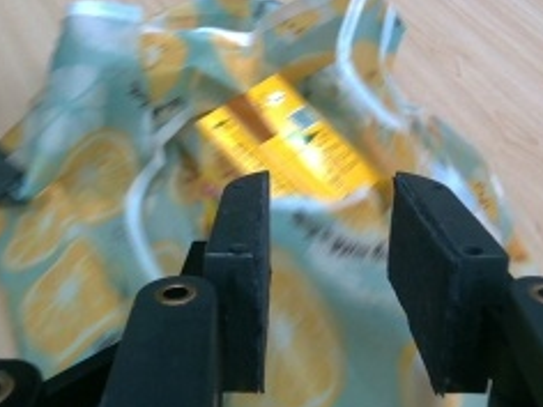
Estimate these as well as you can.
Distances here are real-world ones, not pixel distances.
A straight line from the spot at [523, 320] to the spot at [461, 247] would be 1.5 centimeters long.
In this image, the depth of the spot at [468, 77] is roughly 36.2 centimeters.
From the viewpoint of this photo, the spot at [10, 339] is 25.1 centimeters away.
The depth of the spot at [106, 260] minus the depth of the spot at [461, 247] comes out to 16.4 centimeters.
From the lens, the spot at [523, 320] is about 6.4 centimeters away.
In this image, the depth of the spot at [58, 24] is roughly 35.6 centimeters.
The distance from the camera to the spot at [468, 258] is 7.3 centimeters.
